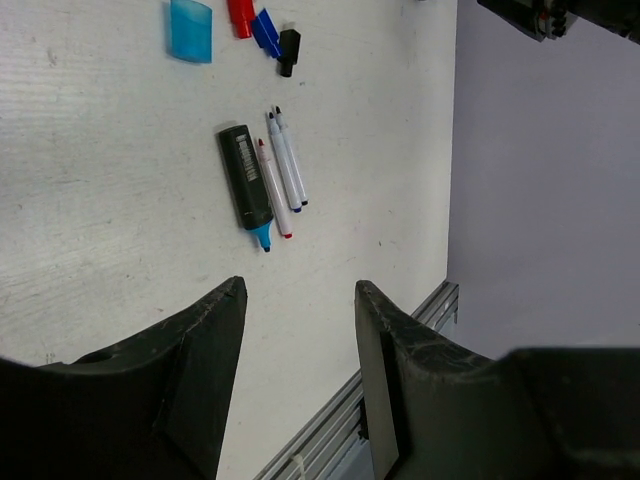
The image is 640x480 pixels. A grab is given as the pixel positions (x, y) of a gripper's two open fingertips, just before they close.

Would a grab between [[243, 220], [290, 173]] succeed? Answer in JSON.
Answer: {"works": false, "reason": "finger_hits_object"}

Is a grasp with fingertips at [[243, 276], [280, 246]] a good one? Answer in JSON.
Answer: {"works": false, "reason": "misses"}

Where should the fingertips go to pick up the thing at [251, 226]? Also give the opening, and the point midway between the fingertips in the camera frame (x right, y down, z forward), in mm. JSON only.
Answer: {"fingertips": [[223, 206], [266, 183]], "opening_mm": 47, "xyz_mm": [-50, -37, 295]}

